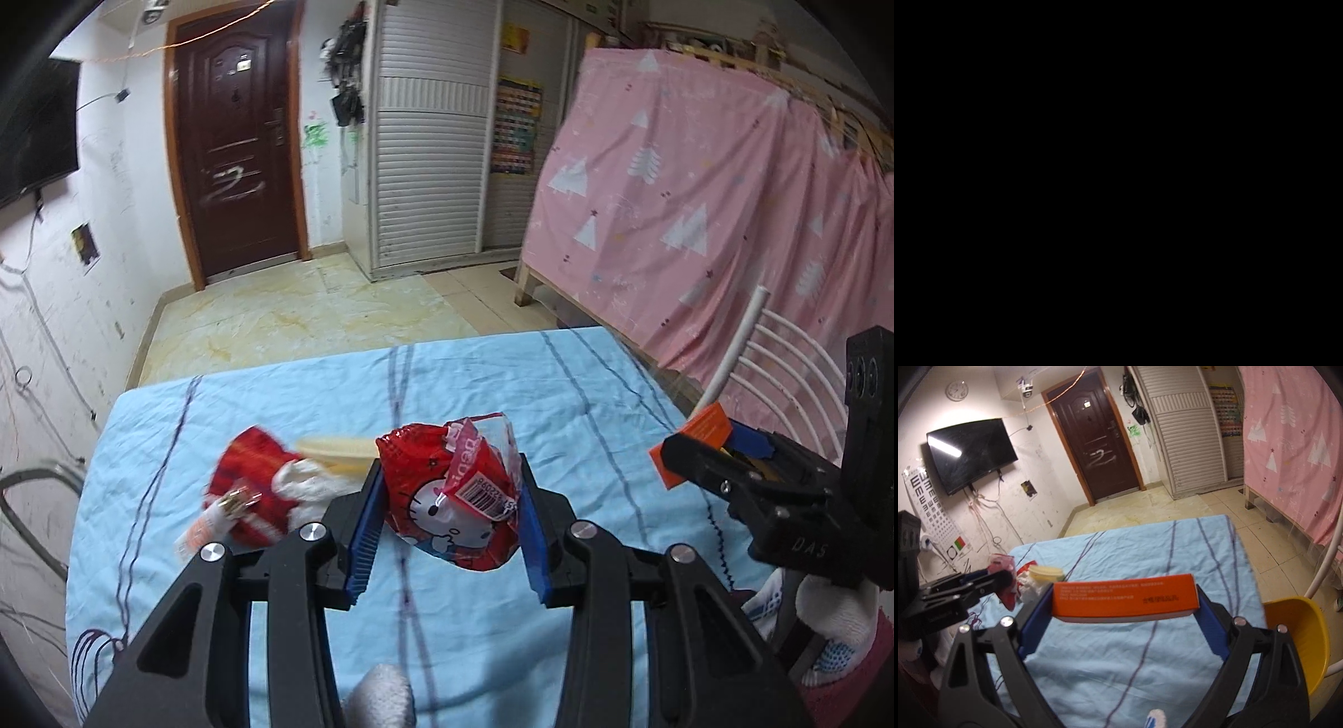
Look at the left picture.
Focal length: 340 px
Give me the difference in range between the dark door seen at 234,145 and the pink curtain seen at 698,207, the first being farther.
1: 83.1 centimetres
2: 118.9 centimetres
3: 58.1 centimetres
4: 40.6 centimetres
3
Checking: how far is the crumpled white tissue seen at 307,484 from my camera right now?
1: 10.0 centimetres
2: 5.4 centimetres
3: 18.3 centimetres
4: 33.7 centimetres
3
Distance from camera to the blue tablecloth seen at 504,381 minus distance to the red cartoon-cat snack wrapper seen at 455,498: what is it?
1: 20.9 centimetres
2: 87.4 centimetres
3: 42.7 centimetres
1
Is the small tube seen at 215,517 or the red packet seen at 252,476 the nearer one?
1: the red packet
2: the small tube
2
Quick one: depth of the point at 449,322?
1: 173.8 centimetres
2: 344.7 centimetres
1
